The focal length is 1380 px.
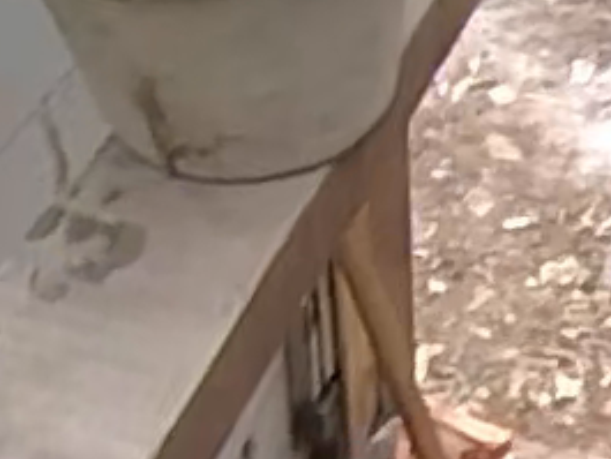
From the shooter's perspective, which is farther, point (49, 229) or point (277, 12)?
point (49, 229)

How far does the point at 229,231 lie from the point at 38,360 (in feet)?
0.43

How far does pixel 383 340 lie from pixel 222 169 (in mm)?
1334

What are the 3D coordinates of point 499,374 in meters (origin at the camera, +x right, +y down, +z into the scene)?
(0.396, 0.298, 2.822)

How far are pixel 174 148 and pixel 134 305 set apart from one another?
0.315 ft

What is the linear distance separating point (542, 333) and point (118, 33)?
2.25m

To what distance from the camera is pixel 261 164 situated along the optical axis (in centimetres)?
82.7

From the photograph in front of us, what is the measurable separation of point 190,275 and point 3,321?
0.340ft

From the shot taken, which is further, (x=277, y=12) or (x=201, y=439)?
(x=201, y=439)

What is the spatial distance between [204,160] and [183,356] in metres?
0.13

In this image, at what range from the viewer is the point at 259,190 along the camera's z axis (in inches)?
32.64

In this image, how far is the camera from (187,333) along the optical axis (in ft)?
2.51

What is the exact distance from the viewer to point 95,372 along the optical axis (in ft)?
2.47

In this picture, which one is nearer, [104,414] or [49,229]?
[104,414]

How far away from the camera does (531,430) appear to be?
2.73m

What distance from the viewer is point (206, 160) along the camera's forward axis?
2.700 feet

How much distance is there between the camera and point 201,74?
754mm

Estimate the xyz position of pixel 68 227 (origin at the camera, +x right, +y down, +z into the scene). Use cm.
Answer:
(-13.8, -0.2, 82.9)

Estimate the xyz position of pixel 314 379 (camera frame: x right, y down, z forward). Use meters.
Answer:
(0.018, 0.261, 2.448)

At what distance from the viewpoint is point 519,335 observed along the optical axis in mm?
2885

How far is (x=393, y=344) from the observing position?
2159 mm
